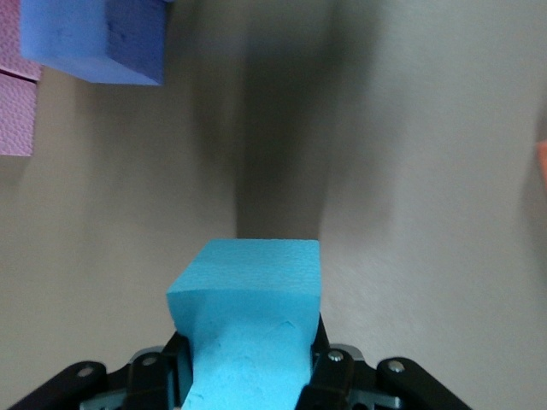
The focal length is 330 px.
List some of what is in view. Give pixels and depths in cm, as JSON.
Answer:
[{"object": "purple blocks", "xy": [94, 38], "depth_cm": 18.5}, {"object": "light blue block", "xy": [248, 300], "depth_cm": 11.9}]

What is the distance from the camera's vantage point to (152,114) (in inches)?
9.79

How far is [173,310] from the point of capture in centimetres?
12.3

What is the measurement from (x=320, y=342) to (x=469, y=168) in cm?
15.6

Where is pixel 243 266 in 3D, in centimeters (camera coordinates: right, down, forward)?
(-1.3, 2.5, 13.7)

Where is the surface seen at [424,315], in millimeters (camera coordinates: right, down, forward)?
(101, 74, 223)

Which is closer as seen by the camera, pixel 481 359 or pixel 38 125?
pixel 481 359

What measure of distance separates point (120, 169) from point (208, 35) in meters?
0.121

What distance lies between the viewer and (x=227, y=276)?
12.8 centimetres

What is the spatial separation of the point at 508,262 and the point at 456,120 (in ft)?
0.318

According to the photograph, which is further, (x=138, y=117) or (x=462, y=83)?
(x=138, y=117)

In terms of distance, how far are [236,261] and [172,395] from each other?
54 millimetres

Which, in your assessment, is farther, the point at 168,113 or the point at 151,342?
the point at 151,342

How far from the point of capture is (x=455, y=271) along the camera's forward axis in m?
0.217

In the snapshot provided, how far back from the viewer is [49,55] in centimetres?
19.1

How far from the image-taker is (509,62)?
0.201 meters

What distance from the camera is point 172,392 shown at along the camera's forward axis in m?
0.109

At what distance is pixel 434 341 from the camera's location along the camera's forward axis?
0.731 feet
